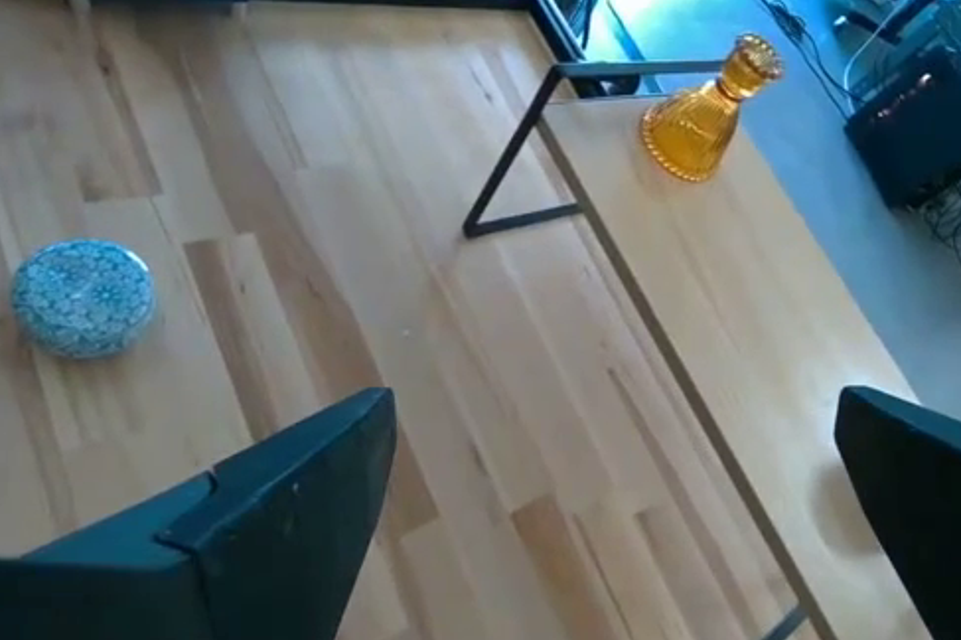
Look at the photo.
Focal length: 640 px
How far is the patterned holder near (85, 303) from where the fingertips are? 351 mm.
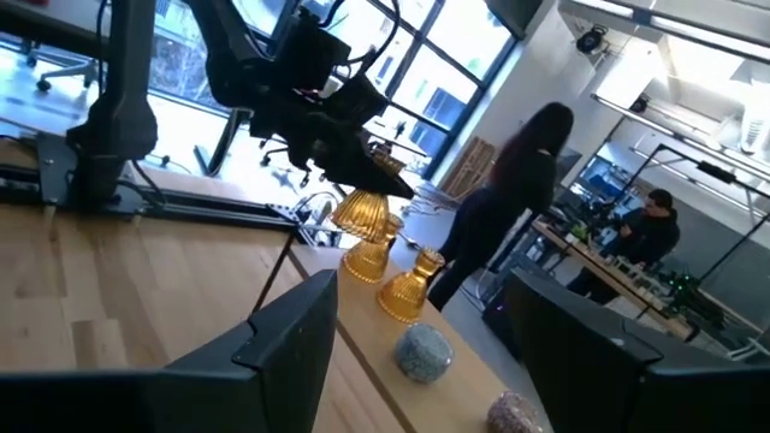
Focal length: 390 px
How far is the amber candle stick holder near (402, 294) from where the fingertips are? 419 mm.
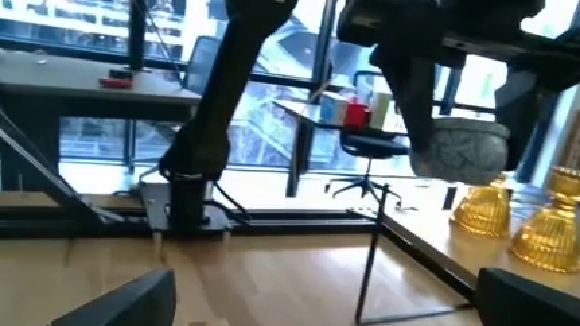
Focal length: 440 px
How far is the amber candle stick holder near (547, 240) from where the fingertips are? 394 mm.
